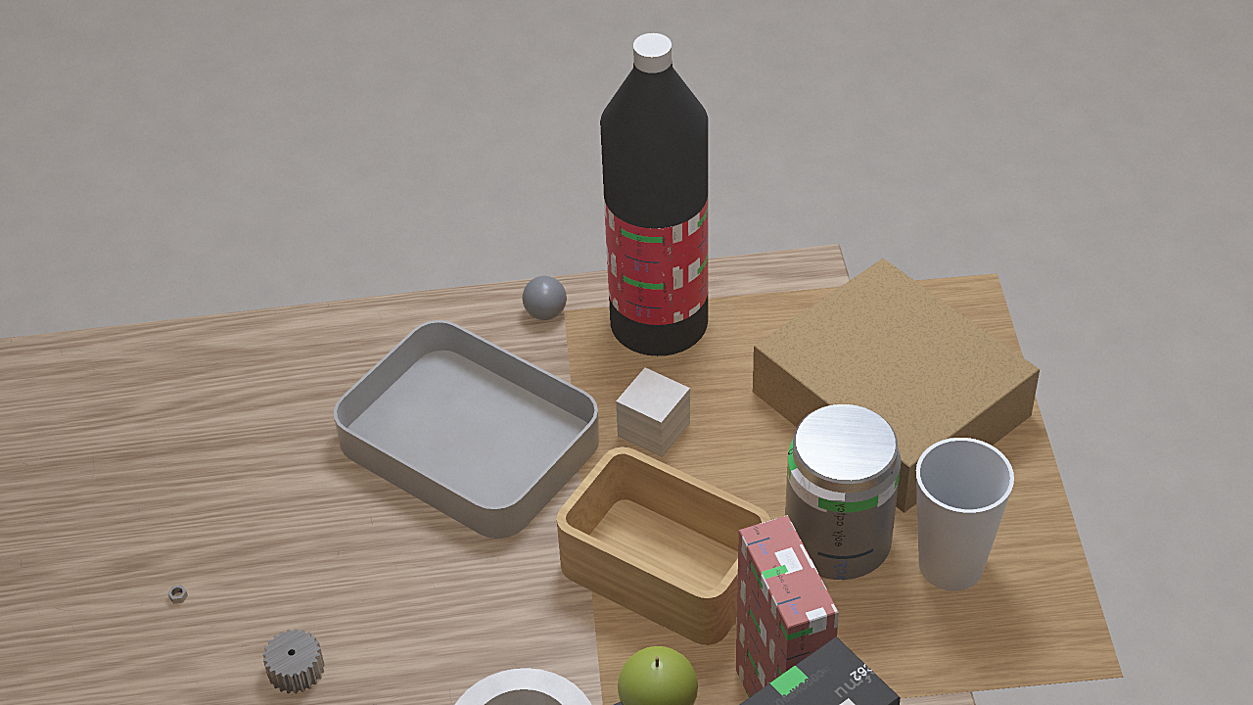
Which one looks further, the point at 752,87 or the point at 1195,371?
the point at 752,87

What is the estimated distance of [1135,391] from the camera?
2.657m

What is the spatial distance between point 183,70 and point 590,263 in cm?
80.5

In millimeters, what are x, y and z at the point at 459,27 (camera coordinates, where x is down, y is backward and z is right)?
(-531, -3236, -273)

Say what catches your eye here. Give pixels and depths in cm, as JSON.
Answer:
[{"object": "cup", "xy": [956, 531], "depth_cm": 149.7}, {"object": "nut", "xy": [175, 590], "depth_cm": 158.3}]

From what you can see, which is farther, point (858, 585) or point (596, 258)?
point (596, 258)

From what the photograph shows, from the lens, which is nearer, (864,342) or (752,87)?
(864,342)

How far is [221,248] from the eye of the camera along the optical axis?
2897 mm

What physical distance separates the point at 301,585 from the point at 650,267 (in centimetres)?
38.9

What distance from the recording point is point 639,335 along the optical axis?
1.732 m

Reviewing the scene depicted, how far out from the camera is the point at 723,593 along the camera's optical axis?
4.913 ft

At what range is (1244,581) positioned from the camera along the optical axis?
244.0 centimetres

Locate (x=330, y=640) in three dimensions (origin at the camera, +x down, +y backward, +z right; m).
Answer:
(0.226, -1.550, -0.232)

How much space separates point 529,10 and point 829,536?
189.8cm

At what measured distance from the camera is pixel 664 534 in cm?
160.8

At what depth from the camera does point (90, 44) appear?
323.4cm

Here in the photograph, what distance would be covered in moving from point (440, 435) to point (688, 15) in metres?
1.694

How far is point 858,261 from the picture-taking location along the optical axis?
9.316 ft
